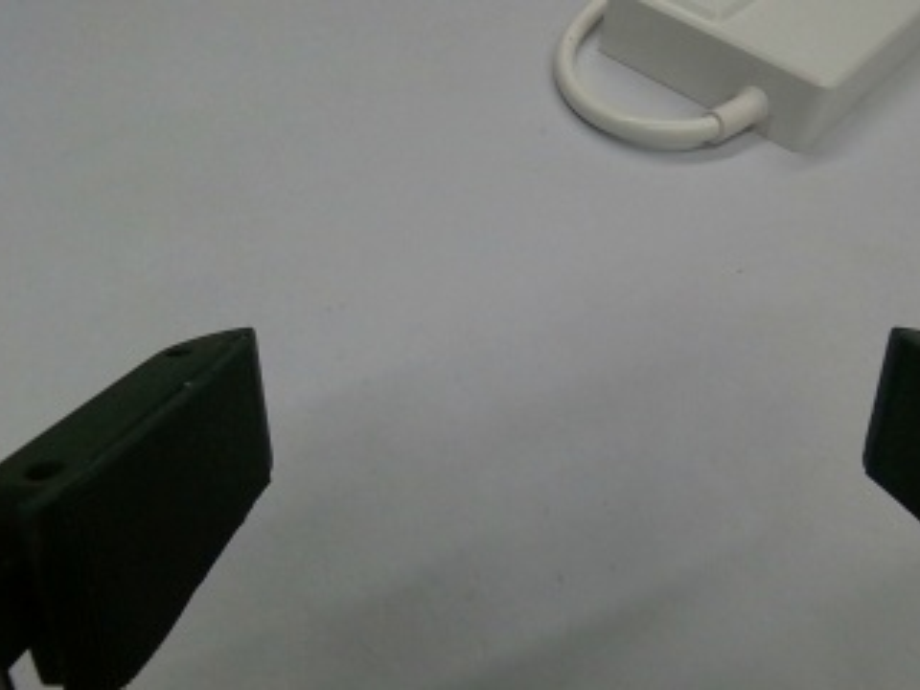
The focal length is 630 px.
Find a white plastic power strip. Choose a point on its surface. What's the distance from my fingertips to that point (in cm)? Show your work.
Where the fingertips would meet: pixel (579, 386), depth: about 11.4 cm
White plastic power strip: pixel (774, 61), depth: about 19.5 cm
Ahead = object depth - fingertip depth = 19.5 - 11.4 = 8.1 cm
Right of the fingertips: about 6.8 cm
Down from the fingertips: about -9.6 cm
Straight-line distance = sqrt(ahead^2 + right^2 + down^2) = sqrt(8.1^2 + 6.8^2 + (-9.6)^2) = 14.3 cm
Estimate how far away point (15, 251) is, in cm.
17.0
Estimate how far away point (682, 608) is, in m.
0.124
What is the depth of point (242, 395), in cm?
8.3
